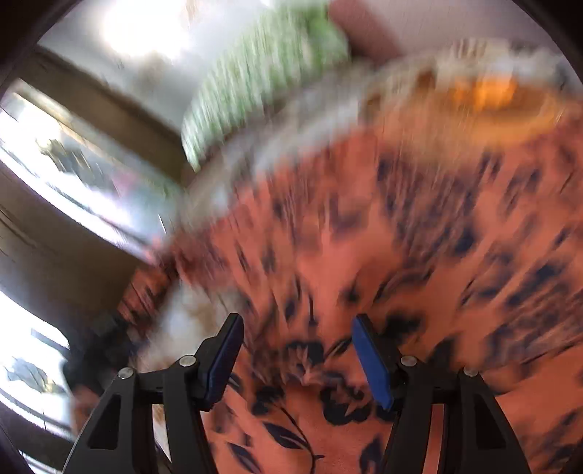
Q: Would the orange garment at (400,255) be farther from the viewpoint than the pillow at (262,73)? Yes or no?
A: no
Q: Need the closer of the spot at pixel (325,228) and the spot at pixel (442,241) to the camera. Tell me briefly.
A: That's the spot at pixel (442,241).
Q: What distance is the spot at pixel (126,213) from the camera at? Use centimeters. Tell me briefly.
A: That's 69 centimeters.
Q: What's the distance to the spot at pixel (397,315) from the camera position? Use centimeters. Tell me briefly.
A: About 10 centimeters from the camera.
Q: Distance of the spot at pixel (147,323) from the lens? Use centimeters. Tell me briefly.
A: Approximately 31 centimeters.
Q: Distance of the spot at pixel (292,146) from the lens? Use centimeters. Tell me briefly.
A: The spot at pixel (292,146) sits about 31 centimeters away.
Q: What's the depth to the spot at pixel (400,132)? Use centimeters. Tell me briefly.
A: 16 centimeters or so.
